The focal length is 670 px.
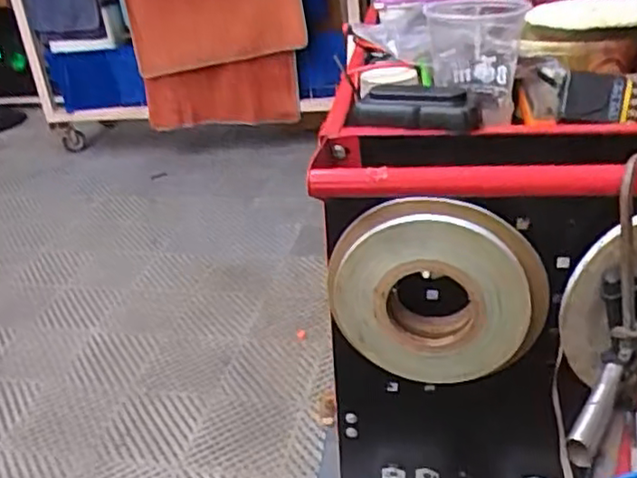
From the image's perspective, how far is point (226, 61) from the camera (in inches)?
87.20

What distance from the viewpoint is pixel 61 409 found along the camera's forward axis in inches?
55.56

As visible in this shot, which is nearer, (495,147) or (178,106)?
(495,147)

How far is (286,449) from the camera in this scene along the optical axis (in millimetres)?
1261

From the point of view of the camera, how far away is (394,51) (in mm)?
679

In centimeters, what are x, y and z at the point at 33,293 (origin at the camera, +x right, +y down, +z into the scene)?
(-78.7, 15.1, 185.0)

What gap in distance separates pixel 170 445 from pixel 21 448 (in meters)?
0.301

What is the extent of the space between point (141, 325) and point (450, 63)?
1.194m

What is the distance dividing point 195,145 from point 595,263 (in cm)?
209.3

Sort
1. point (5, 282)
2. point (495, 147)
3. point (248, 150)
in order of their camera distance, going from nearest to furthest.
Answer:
point (495, 147) → point (5, 282) → point (248, 150)

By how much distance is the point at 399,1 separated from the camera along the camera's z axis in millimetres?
983

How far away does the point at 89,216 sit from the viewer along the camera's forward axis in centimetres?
220.9

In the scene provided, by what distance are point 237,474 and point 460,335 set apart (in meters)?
0.749

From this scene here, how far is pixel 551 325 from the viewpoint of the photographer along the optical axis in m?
0.641

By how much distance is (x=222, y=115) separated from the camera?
93.83 inches

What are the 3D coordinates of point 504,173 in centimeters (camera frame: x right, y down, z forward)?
(13.1, -4.6, 47.3)

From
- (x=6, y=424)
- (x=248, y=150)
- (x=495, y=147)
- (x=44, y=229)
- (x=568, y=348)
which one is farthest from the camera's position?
(x=248, y=150)

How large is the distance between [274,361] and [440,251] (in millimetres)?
987

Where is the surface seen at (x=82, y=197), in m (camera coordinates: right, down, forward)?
(-0.828, -0.145, 2.351)

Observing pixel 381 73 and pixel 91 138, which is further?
pixel 91 138

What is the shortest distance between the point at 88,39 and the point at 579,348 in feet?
7.408

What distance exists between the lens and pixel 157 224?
81.35 inches

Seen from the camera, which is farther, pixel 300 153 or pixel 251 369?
pixel 300 153
